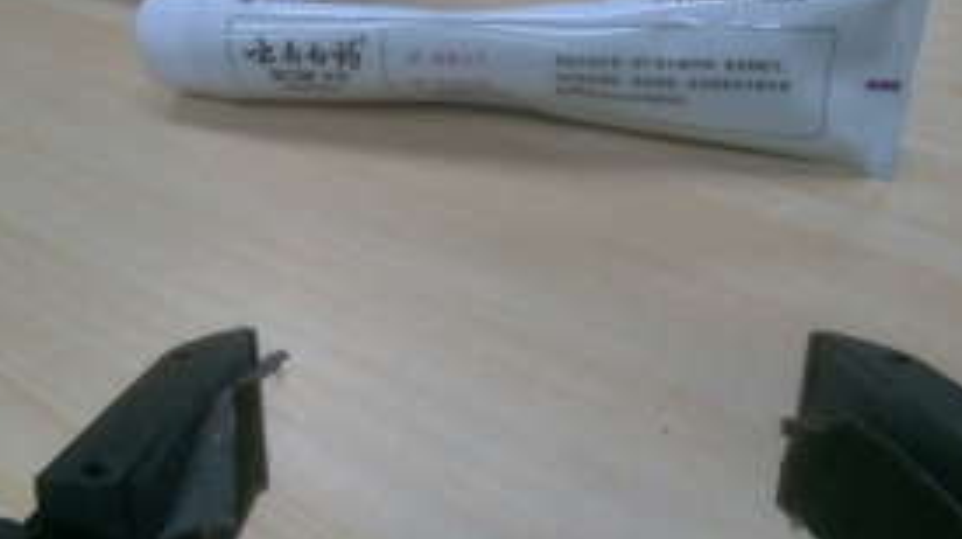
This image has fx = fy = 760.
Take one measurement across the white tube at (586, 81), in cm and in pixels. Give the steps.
Physical span ≈ 17.6 cm
Endpoints: (221, 96), (913, 68)
Apparent span = √((913 − 221)² + (96 − 68)²) = 693 px
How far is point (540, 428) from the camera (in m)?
0.15
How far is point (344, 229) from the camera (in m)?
0.19
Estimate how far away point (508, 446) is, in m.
0.15
